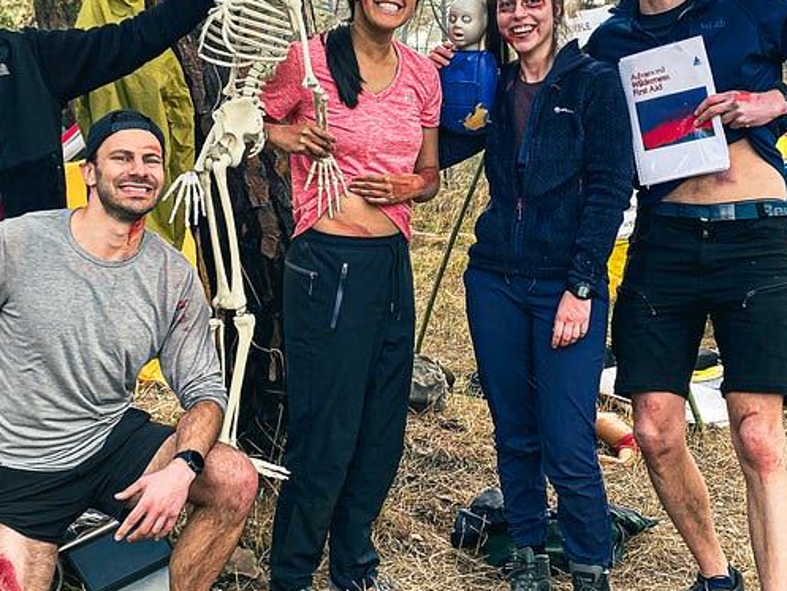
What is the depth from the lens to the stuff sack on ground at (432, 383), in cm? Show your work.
Edges: (423, 353), (423, 414)
Physical size across the line of sight: about 29.9 cm
Size in pixels = 414 - 353 = 61 px
Focal length: about 910 px
Depth = focal length * physical size / size in pixels = 910 * 29.9 / 61 = 446.0 cm
